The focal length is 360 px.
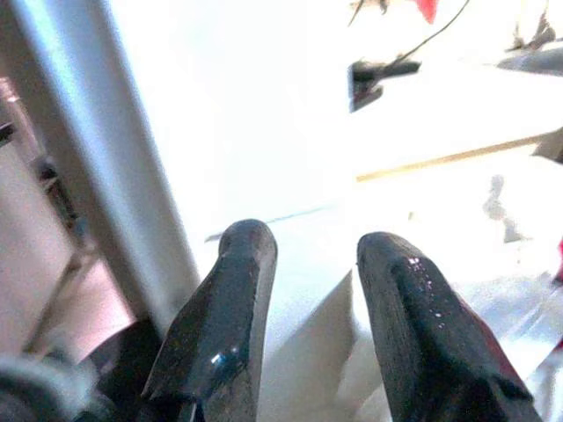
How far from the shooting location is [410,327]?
0.210ft

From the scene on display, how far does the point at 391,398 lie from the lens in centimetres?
7.4

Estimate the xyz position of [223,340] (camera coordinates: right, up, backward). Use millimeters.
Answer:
(-10, -22, -59)

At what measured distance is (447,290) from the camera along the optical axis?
67mm

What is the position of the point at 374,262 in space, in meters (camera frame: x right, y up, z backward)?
(0.022, -0.013, -0.087)

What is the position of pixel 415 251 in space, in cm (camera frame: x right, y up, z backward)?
(2.9, -0.9, -7.9)

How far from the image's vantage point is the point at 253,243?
0.278 ft

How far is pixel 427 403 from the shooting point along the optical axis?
62 mm

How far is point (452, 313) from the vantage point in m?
0.06

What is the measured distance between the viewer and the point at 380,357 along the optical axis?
8.4 centimetres

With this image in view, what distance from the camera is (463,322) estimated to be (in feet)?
0.20

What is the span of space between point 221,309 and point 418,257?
0.04 metres

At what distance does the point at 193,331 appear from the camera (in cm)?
6.1
